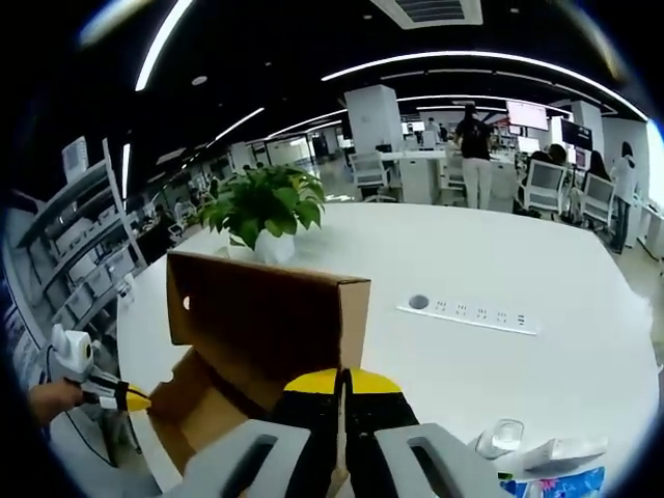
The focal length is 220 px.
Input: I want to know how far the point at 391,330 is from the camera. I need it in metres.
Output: ~0.369 m.
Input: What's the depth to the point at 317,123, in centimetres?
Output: ~502.0 cm.
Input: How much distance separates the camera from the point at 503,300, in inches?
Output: ~13.8 in.
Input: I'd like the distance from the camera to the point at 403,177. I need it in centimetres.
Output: ~284.5 cm.
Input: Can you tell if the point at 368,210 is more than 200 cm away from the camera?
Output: No.
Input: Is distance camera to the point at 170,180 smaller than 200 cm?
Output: No.
